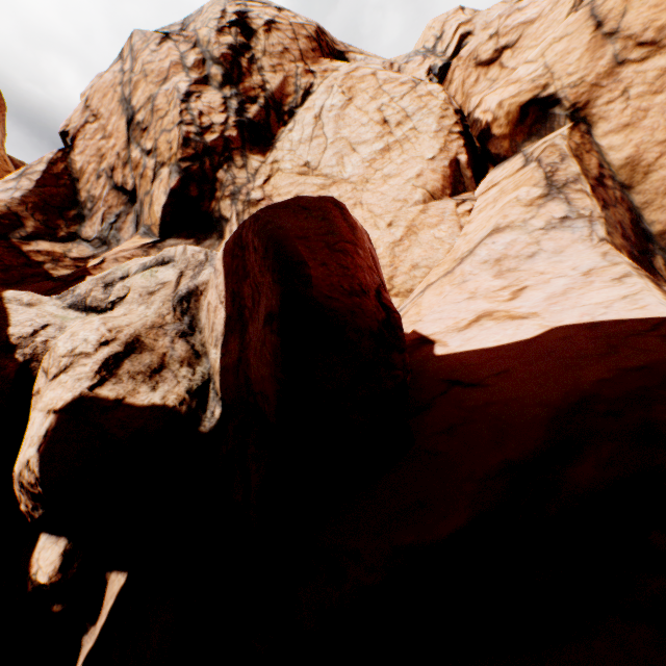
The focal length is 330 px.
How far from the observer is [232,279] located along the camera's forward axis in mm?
5266

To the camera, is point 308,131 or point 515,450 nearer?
point 515,450

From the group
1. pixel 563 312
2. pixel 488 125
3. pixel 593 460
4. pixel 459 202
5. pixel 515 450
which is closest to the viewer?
pixel 593 460

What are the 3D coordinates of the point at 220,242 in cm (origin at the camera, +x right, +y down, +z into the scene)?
(-554, -441, 1633)

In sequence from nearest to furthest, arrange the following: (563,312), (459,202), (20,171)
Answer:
(563,312), (459,202), (20,171)

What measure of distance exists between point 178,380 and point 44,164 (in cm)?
2275

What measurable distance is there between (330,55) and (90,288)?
21229mm

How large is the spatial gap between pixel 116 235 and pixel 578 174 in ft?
70.8

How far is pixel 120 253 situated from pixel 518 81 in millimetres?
18221

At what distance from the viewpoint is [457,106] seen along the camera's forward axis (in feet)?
57.0

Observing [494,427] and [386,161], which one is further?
[386,161]

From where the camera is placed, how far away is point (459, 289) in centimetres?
830

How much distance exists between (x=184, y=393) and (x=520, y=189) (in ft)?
35.9

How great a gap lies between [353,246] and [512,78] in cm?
1592

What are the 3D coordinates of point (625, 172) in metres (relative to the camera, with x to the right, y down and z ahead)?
(9.60, -5.27, 10.91)

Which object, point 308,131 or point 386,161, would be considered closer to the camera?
point 386,161

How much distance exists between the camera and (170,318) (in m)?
6.36

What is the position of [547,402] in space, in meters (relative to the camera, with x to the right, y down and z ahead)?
(2.42, 0.78, 3.76)

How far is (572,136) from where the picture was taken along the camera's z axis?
37.1ft

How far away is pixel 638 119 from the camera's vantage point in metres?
10.9

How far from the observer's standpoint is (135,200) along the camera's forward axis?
18.3 meters

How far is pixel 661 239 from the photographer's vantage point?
403 inches

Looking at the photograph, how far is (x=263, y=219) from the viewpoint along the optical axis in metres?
4.22
